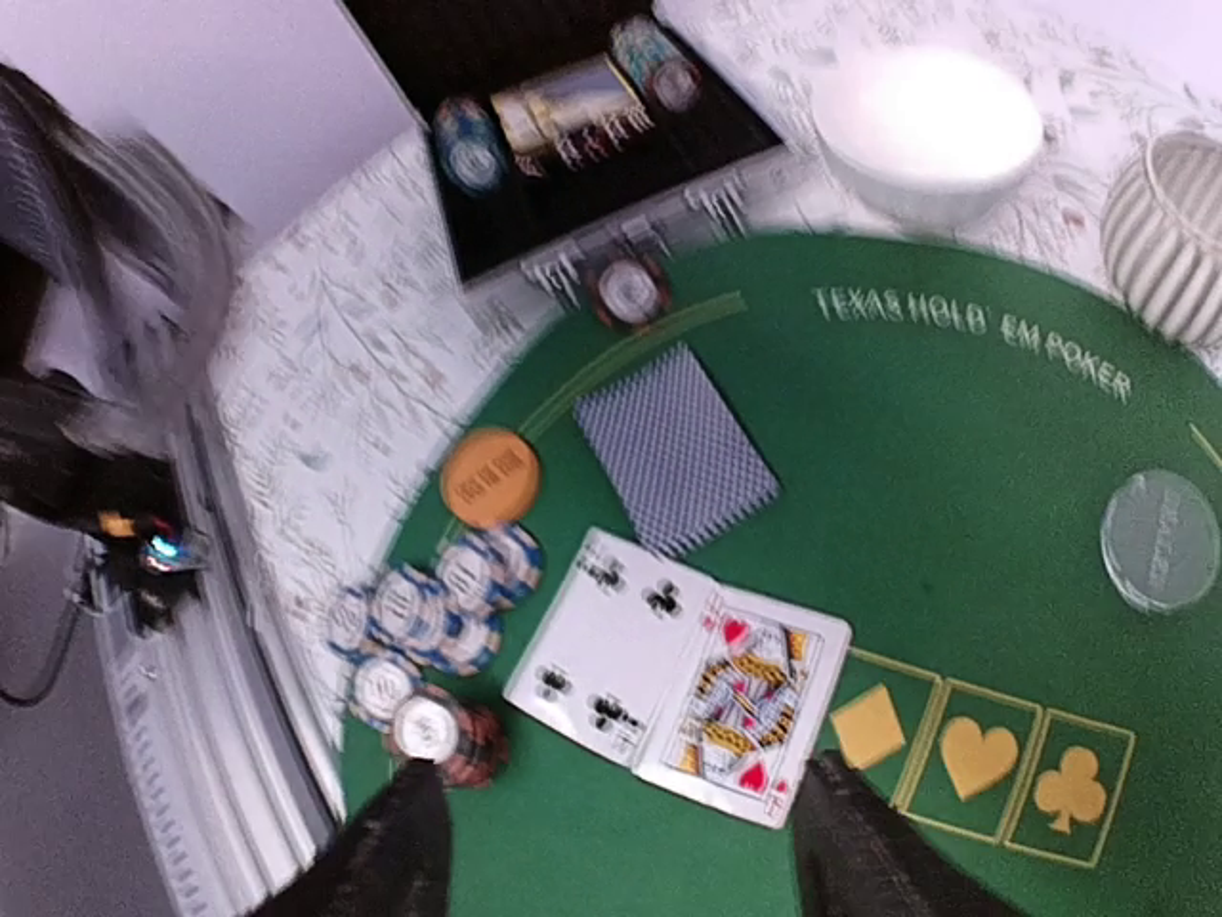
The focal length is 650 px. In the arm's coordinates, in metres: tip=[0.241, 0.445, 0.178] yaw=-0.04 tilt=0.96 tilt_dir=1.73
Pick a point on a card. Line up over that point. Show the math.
Card: pixel (596, 669)
Spot straight below the gripper: (738, 776)
Gap right in the picture ≈ -0.055 m
Gap up in the picture ≈ 0.048 m
Picture right, in the arm's axes = (cos(yaw), sin(yaw)) = (cos(-0.04), sin(-0.04)) = (0.999, -0.040)
Picture up, in the arm's axes = (-sin(yaw), cos(yaw)) = (0.040, 0.999)
Move = gap right × picture right + gap up × picture up = -0.055 × (0.999, -0.040) + 0.048 × (0.040, 0.999) = (-0.053, 0.050) m
Target = tip + move = (0.241, 0.445) + (-0.053, 0.050) = (0.188, 0.495) m
Length of the move = √((-0.053)² + 0.050²) = 0.073 m
Lined up before moving (within 0.02 m)? 0.073 ≥ 0.02, so no
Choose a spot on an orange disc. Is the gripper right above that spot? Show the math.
Orange disc: pixel (489, 472)
Spot straight below the gripper: (738, 776)
Gap right in the picture ≈ -0.107 m
Gap up in the picture ≈ 0.145 m
Picture right, in the arm's axes = (cos(yaw), sin(yaw)) = (cos(-0.04), sin(-0.04)) = (0.999, -0.040)
Picture up, in the arm's axes = (-sin(yaw), cos(yaw)) = (0.040, 0.999)
Move = gap right × picture right + gap up × picture up = -0.107 × (0.999, -0.040) + 0.145 × (0.040, 0.999) = (-0.101, 0.149) m
Target = tip + move = (0.241, 0.445) + (-0.101, 0.149) = (0.140, 0.594) m
Length of the move = √((-0.101)² + 0.149²) = 0.180 m
Lined up (within 0.02 m)? 0.180 ≥ 0.02, so no
